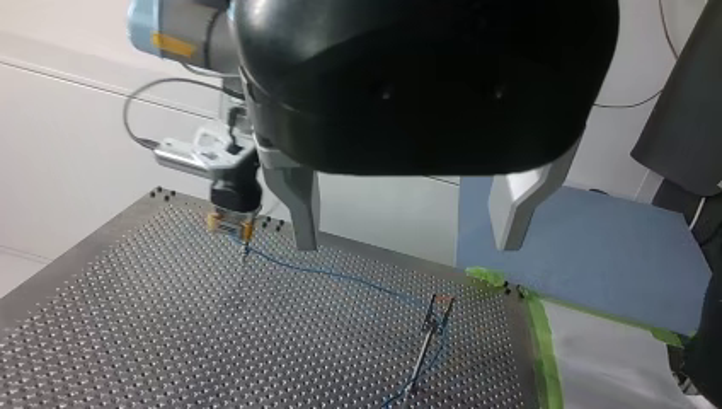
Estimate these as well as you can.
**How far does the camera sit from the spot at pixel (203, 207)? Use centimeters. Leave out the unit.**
109.5

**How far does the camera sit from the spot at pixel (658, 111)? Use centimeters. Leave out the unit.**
151.8

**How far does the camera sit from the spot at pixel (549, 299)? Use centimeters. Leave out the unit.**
111.4

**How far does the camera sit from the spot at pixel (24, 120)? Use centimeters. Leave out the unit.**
159.6

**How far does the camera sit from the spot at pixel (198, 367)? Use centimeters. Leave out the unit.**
69.9

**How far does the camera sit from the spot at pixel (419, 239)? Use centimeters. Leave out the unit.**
160.8

